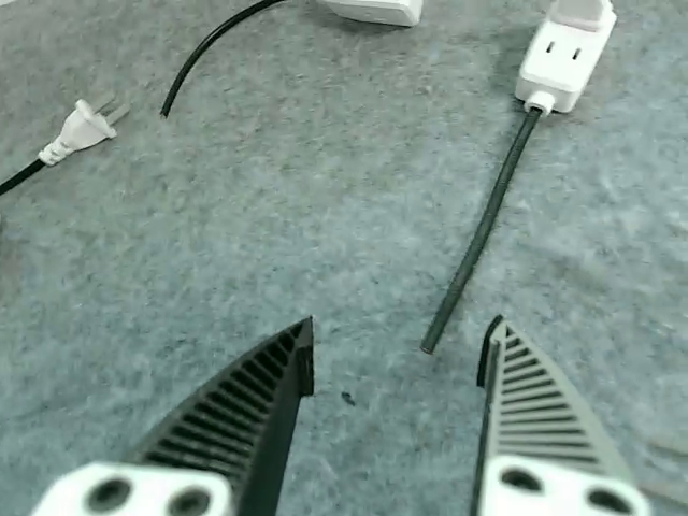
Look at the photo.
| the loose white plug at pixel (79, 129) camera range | 257 mm |
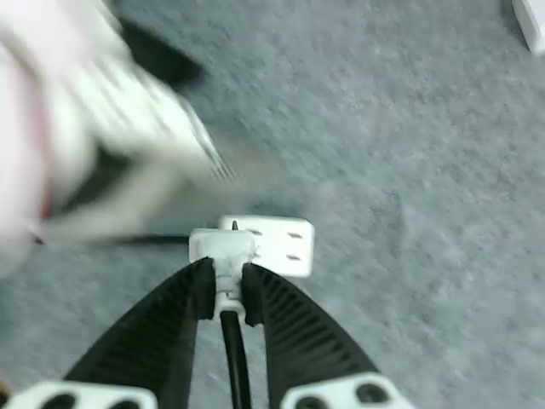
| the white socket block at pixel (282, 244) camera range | 206 mm |
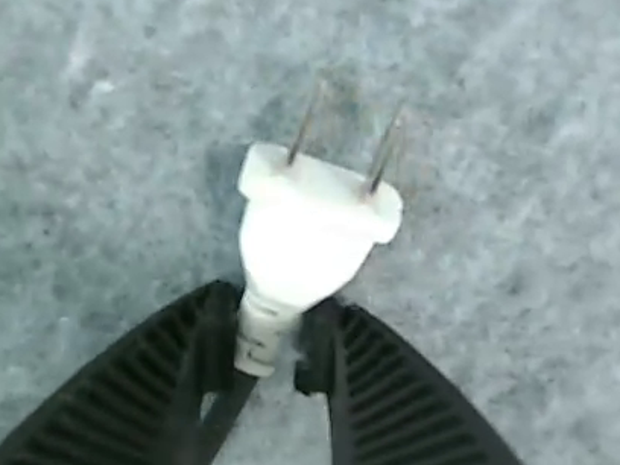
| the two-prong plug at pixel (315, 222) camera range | 108 mm |
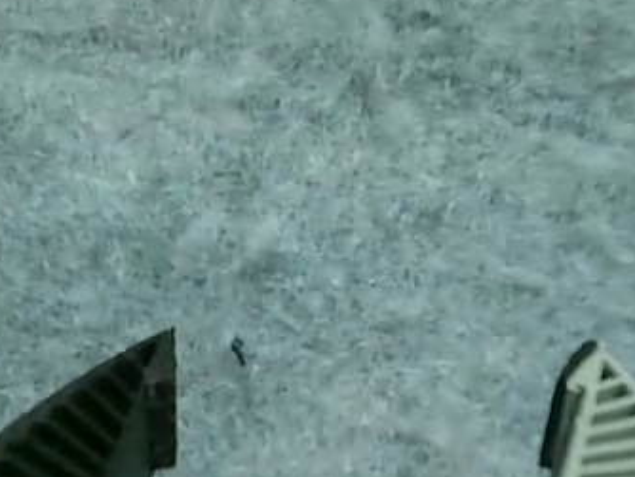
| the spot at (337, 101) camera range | 165 mm |
